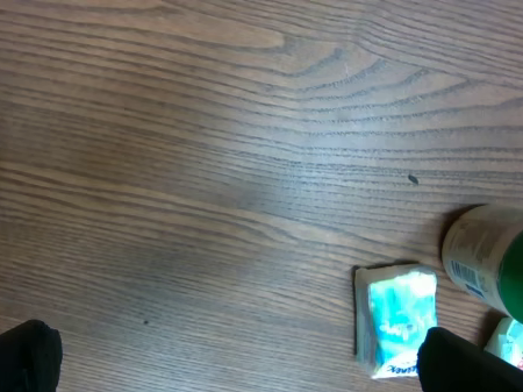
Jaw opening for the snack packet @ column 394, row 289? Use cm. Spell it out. Five centimetres
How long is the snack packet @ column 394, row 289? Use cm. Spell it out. Seven centimetres
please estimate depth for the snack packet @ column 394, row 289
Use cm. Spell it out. Twenty-five centimetres
